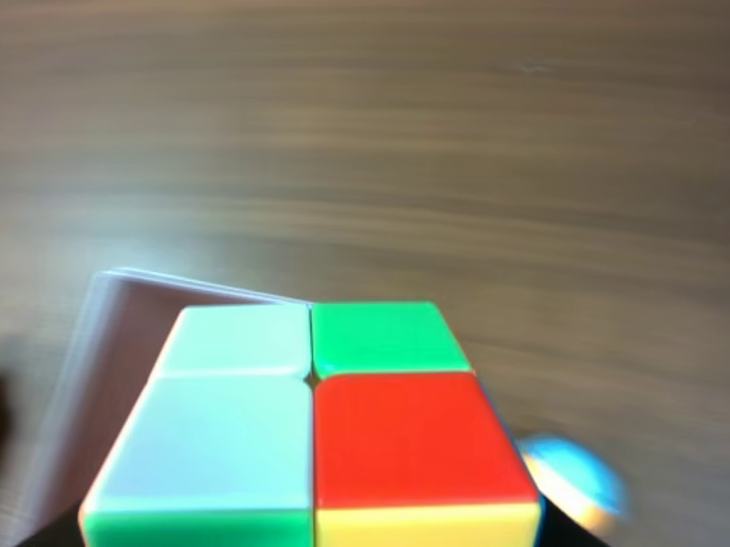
> Which is closest to the camera between pixel 171,117 and pixel 248,289?
pixel 248,289
> I'd like the distance from the camera to pixel 435,277. [millimeters] A rough figure will do.
about 383 mm
> At what distance from the camera does pixel 601,189 appear? [millimeters] A rough figure will do.
about 389 mm
